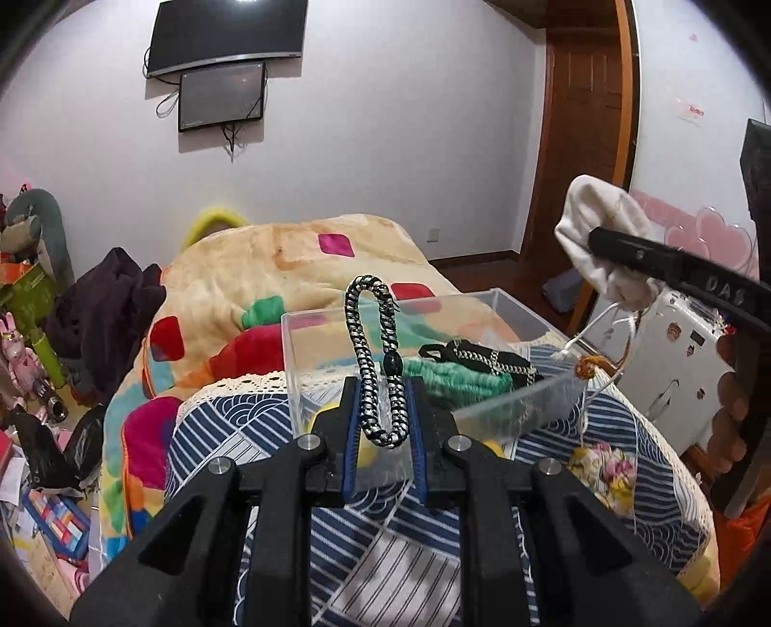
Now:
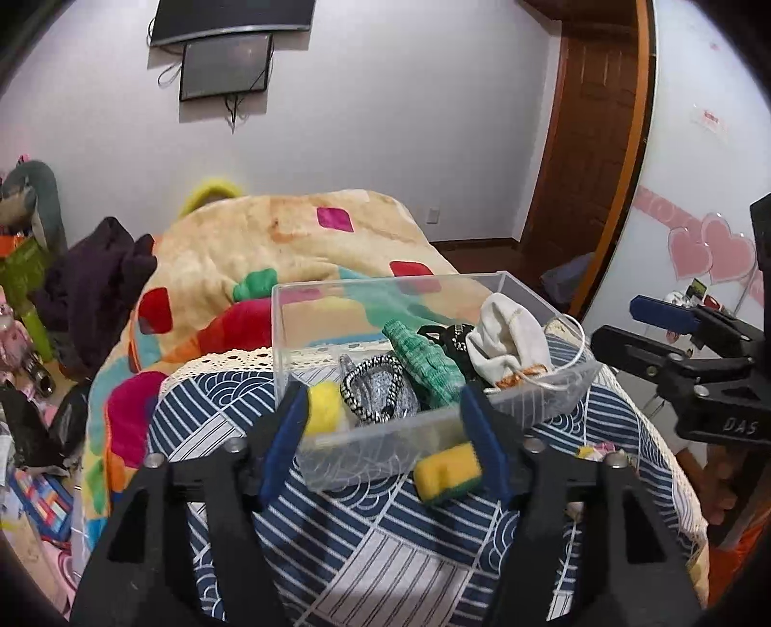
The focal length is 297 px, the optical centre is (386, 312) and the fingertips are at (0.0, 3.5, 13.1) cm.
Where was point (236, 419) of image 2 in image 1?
[253, 437]
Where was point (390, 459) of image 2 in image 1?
[396, 467]
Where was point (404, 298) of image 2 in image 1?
[406, 319]
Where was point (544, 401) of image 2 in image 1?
[537, 407]
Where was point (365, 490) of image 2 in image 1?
[374, 496]
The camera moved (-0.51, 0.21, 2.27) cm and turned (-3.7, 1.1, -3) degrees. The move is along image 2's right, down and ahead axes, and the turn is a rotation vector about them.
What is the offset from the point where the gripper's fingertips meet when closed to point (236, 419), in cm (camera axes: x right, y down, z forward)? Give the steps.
In image 1: (253, 437)
Lens distortion: too large to triangulate
Depth: about 20.1 cm
Right of the camera: about -11.8 cm
Down from the camera: about 8.4 cm
Offset = (right, down, depth) - fingertips = (-11.8, 8.4, 20.1) - (0.0, 3.5, 13.1) = (-11.8, 4.9, 7.0) cm
Would closing now pinch that exact spot? no
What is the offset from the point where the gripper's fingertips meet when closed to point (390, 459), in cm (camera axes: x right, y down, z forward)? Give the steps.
In image 1: (396, 467)
Lens distortion: too large to triangulate
Depth: about 16.1 cm
Right of the camera: about 0.2 cm
Down from the camera: about 8.7 cm
Offset = (right, down, depth) - fingertips = (0.2, 8.7, 16.1) - (0.0, 3.5, 13.1) = (0.2, 5.2, 3.0) cm
Would closing now pinch that exact spot? no
